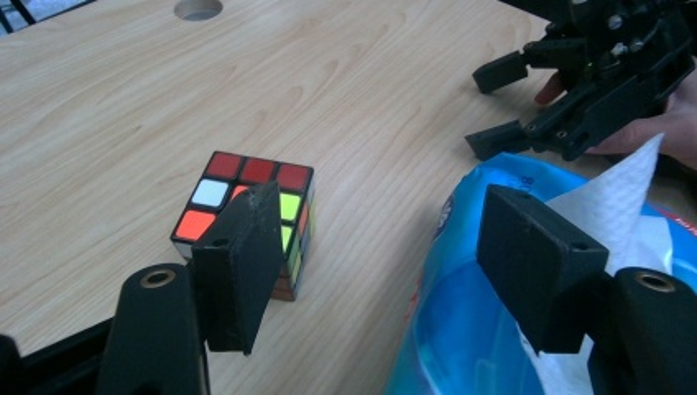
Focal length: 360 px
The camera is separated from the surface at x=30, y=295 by 7.8 in.
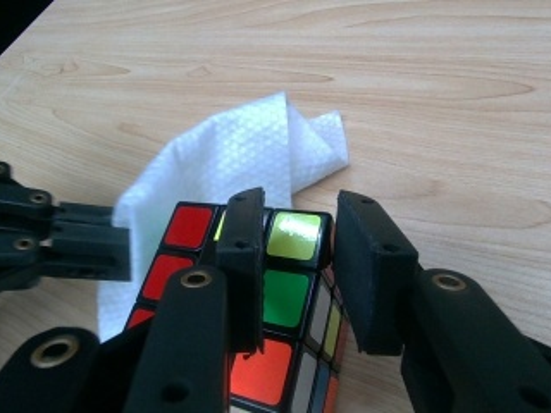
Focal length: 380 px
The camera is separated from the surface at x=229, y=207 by 3.5 in.
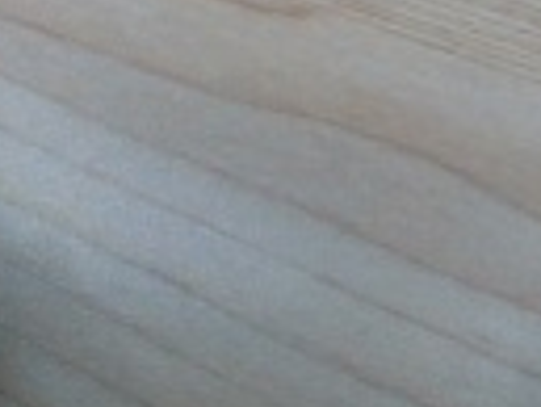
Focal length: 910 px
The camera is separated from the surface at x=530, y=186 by 4.5 in.
